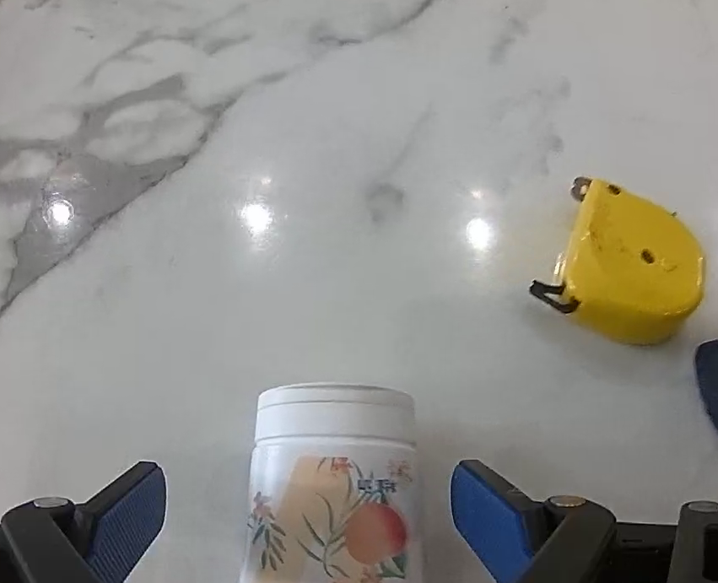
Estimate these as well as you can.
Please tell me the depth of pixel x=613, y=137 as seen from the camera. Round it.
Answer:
About 0.25 m.
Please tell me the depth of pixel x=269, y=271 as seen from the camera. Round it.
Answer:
About 0.21 m.
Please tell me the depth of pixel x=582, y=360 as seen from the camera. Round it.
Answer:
About 0.19 m.
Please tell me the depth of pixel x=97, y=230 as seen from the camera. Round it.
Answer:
About 0.22 m.
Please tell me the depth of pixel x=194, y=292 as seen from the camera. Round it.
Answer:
About 0.20 m.
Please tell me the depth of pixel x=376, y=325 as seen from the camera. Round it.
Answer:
About 0.20 m.
